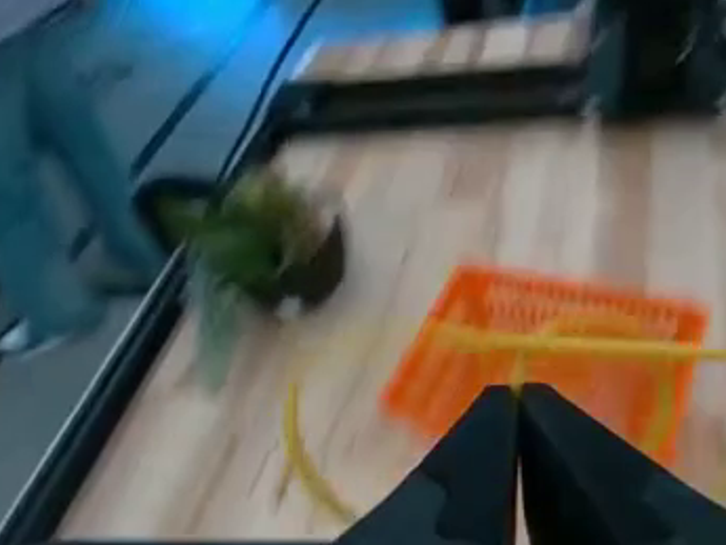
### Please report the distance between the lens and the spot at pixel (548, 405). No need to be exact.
Around 9cm

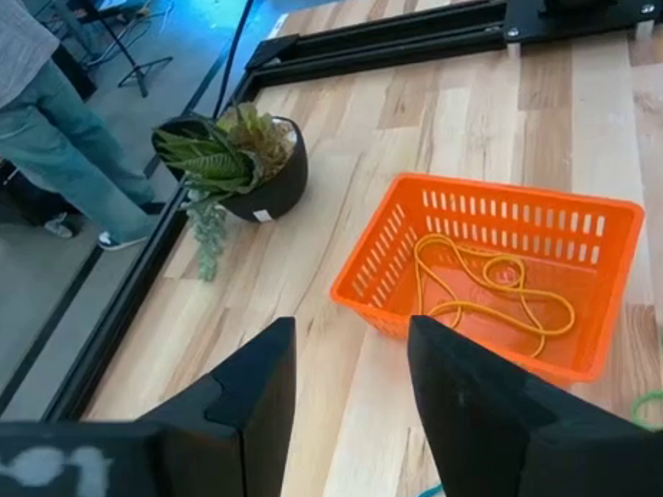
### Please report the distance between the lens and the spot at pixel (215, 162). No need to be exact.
Around 37cm

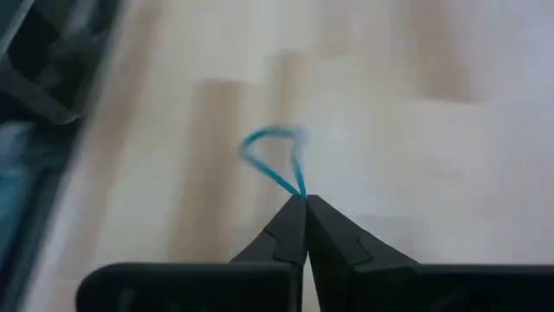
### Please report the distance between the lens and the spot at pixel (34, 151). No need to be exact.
Around 13cm

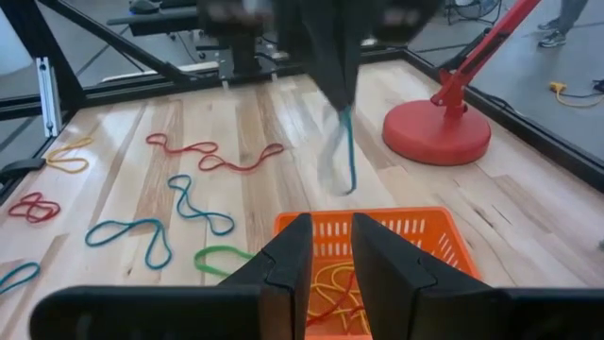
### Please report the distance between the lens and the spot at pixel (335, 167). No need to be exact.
Around 42cm

